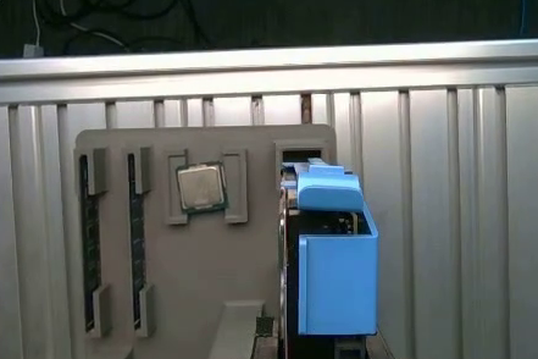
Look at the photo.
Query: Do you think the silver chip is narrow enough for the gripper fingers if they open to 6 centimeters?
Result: Yes
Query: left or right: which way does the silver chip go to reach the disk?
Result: Right
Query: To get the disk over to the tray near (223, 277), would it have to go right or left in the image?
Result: Left
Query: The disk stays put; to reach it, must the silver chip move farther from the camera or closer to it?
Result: Closer
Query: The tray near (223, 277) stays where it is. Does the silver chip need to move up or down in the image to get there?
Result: Down
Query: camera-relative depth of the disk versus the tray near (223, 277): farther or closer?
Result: Closer
